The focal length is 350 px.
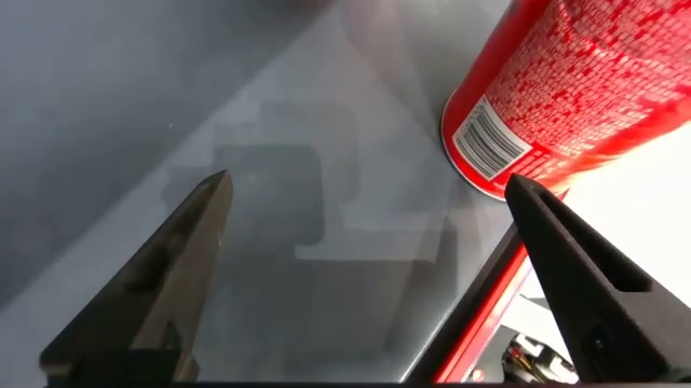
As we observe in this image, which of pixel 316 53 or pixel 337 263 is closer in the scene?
pixel 337 263

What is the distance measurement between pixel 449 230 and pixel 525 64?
73mm

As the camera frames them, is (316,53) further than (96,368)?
Yes

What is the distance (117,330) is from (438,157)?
0.14 m

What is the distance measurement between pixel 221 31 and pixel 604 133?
0.573ft

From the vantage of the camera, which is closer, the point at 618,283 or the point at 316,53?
the point at 618,283

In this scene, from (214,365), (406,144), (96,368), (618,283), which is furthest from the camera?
(406,144)

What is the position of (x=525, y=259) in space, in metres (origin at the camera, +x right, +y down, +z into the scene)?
(0.076, 0.025, 0.151)

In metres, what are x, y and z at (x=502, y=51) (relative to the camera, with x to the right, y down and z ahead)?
(0.049, -0.047, 0.110)

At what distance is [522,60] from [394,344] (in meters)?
0.11

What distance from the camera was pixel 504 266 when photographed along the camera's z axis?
5.94 inches

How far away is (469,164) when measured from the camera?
14.7cm

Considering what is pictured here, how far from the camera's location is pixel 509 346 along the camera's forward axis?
2.845 ft

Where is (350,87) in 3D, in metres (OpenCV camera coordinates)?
(0.002, -0.056, 0.174)

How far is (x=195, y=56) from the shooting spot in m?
0.18

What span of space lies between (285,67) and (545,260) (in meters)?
0.14

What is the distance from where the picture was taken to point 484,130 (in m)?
0.13

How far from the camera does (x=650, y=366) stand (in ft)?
0.22

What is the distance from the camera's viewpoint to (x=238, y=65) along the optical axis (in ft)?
0.58

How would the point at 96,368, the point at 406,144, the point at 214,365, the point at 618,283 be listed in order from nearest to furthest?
the point at 96,368 < the point at 618,283 < the point at 214,365 < the point at 406,144

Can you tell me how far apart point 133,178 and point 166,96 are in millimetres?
43

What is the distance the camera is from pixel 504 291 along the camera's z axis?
14.8 centimetres

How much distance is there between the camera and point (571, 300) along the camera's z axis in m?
0.09
